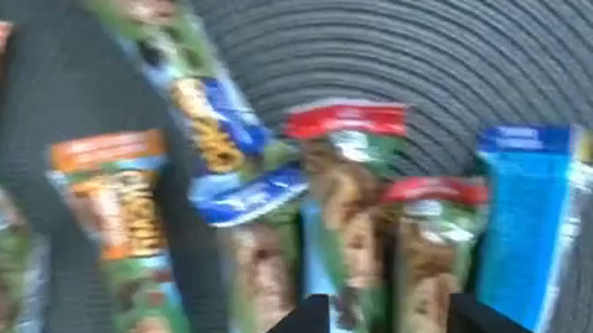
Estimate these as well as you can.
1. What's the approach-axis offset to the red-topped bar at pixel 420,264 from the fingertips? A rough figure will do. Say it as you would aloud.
Five centimetres
